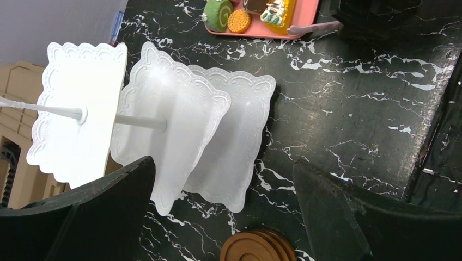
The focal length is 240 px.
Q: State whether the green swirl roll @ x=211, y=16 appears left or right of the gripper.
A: Hmm, left.
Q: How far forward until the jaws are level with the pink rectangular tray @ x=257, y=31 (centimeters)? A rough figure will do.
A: Estimated 35cm.
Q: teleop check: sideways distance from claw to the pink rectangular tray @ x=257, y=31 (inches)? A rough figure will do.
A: 2in right or so.
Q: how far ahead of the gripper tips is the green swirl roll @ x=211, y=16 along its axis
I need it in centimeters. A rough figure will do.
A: 37cm along the approach axis.
